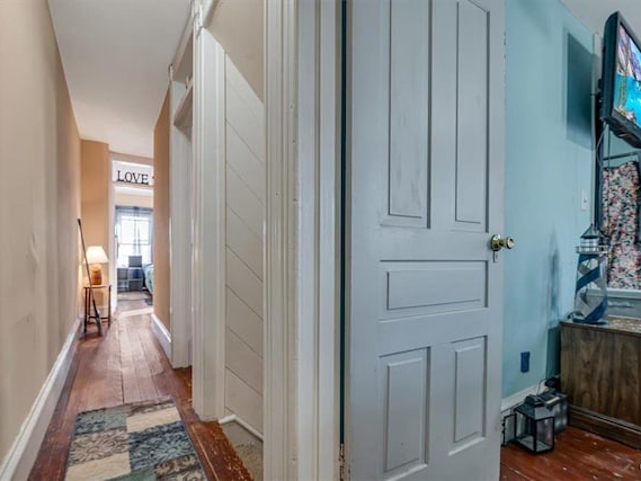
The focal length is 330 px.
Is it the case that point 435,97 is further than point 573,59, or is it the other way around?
point 573,59

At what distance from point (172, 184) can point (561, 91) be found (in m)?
2.83

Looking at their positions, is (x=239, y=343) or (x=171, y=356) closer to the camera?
(x=239, y=343)

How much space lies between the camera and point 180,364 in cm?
265

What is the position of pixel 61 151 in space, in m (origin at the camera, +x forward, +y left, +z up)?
(2.64, 2.06, 0.71)

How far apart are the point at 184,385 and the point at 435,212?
211 centimetres

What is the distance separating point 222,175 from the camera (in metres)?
1.76

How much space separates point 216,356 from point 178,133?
6.18ft

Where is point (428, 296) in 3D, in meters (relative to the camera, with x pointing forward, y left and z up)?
(1.09, -0.36, -0.19)

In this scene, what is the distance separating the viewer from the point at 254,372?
1.55 metres

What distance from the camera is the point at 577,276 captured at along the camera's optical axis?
2085 millimetres

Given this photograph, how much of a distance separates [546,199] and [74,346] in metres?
3.95

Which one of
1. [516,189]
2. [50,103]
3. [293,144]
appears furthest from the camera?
[50,103]

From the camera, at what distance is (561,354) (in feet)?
6.46

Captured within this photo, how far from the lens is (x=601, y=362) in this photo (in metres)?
1.79

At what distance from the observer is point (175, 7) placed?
81.5 inches

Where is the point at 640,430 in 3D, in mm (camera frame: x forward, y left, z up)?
(1626, -1567, -933)

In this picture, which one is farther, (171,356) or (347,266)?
(171,356)

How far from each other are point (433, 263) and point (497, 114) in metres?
0.69

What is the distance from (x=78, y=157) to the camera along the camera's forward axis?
400cm

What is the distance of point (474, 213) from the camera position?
1.25 meters

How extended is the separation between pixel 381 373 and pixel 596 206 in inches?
91.7

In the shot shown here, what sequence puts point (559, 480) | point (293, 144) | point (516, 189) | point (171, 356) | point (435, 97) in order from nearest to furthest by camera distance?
point (293, 144) < point (435, 97) < point (559, 480) < point (516, 189) < point (171, 356)
